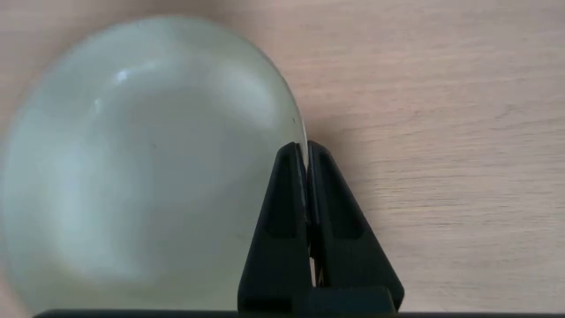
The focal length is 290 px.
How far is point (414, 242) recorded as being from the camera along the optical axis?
15.4 cm

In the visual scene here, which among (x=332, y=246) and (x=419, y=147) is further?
(x=419, y=147)

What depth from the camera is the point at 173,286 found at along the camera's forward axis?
15.9 cm

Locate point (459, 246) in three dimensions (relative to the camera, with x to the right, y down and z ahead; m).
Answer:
(0.094, 0.046, 0.152)

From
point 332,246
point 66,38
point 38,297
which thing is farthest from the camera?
point 66,38

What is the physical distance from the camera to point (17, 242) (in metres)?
0.147

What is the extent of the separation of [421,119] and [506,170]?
51 millimetres

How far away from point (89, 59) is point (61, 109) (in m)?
0.033

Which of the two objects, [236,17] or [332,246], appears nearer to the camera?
[332,246]

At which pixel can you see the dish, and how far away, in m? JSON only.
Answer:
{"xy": [151, 159], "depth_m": 0.169}

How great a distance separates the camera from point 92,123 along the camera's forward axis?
0.166 meters

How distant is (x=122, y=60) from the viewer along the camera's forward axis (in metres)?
0.157

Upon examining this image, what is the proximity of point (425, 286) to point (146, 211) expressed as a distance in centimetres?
16.0

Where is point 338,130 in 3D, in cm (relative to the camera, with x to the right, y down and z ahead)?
(3.3, -1.7, 16.9)

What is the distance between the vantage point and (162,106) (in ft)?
0.543

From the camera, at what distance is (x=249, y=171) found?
15.9 centimetres

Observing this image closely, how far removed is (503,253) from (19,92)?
31.4cm

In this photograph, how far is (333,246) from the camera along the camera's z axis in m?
0.076
